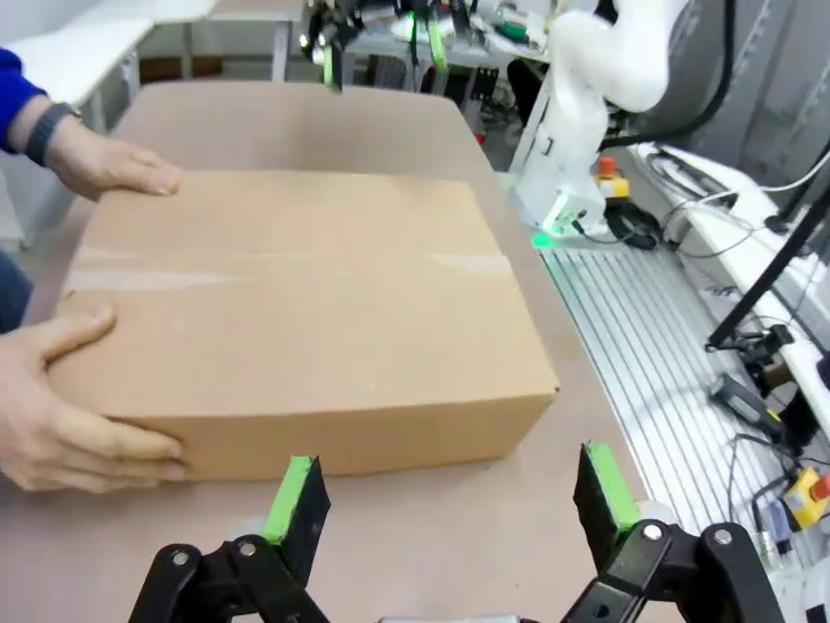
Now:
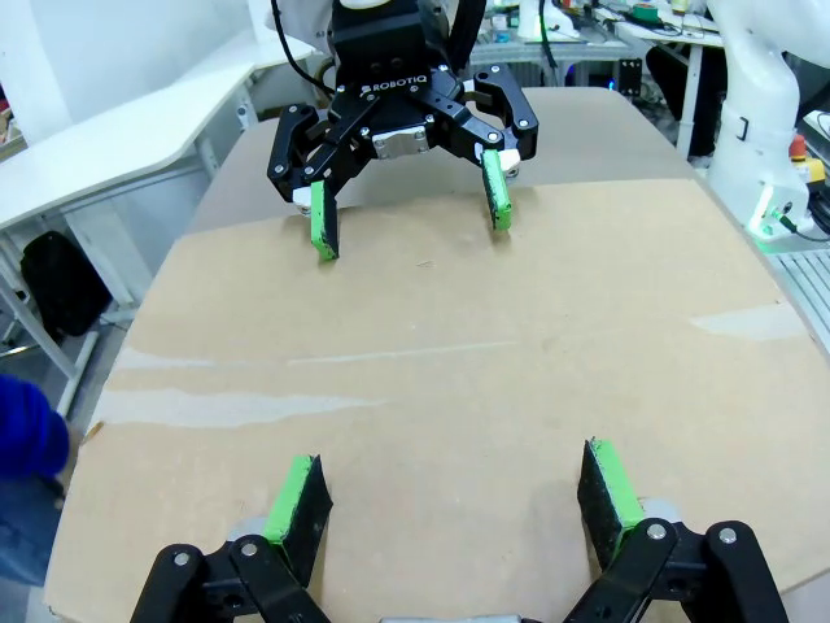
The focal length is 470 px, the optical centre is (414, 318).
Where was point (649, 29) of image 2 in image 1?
[513, 44]
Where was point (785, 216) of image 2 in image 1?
[577, 220]
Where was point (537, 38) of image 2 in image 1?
[407, 36]
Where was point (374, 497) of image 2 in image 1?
[239, 327]
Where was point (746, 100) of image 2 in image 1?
[557, 124]
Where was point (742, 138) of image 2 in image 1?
[546, 154]
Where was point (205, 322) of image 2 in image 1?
[136, 234]
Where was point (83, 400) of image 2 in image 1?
out of view
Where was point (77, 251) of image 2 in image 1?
out of view
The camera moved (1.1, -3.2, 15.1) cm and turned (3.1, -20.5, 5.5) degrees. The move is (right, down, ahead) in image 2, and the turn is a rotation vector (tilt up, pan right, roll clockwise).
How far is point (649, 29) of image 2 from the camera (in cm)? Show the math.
Match in image 1: (513, 44)
Lens distortion: too large to triangulate
Depth ≈ 129.1 cm
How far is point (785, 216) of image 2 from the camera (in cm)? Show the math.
Match in image 1: (577, 220)
Lens distortion: too large to triangulate
Depth ≈ 52.7 cm
